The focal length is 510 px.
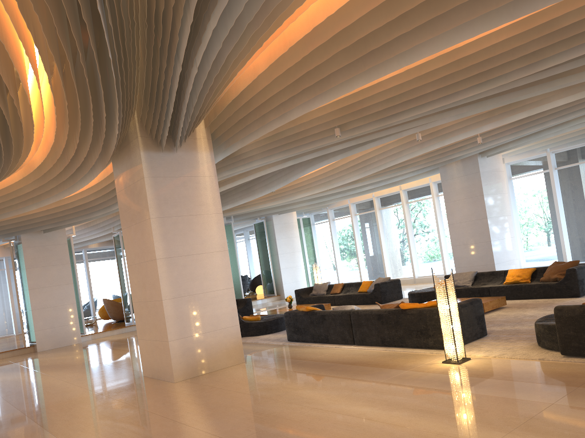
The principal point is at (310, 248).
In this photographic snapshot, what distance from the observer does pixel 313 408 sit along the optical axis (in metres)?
5.26

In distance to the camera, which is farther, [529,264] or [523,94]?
[529,264]

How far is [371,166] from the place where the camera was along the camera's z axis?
1307 cm

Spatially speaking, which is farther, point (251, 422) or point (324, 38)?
point (324, 38)

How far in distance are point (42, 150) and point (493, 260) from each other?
1080 cm

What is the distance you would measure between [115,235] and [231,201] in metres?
4.79

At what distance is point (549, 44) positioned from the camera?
615 centimetres

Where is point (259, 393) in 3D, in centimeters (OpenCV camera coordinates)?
(-62, 178, 618)

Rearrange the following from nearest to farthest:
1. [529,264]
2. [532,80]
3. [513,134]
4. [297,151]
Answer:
[532,80]
[297,151]
[513,134]
[529,264]

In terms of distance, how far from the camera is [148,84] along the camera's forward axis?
243 inches

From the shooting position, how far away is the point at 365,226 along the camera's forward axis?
2059 cm

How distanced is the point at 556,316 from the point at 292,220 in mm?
16363

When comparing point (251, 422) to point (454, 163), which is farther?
point (454, 163)

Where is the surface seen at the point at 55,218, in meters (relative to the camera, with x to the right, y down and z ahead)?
(-7.04, -0.83, 14.03)

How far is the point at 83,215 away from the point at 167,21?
10607 mm

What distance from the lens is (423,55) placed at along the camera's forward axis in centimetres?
549

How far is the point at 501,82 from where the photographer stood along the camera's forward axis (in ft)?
22.8

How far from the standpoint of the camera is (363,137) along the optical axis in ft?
30.5

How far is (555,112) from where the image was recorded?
10.2m

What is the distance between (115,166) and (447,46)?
226 inches

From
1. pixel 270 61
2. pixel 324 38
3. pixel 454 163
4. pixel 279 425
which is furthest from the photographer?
pixel 454 163

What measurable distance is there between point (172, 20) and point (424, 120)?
203 inches

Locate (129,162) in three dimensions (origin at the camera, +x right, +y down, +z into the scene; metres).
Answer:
(-2.86, -1.35, 8.01)
